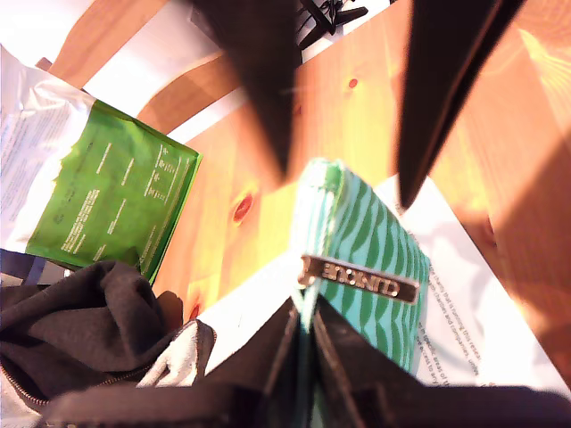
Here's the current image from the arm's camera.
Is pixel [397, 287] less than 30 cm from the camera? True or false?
true

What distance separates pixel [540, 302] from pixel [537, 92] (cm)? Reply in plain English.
A string stretched from pixel [540, 302] to pixel [537, 92] would measure 12.9 cm.

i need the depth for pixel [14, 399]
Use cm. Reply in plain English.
The distance from the camera to pixel [14, 399] comes out to 32.2 cm.

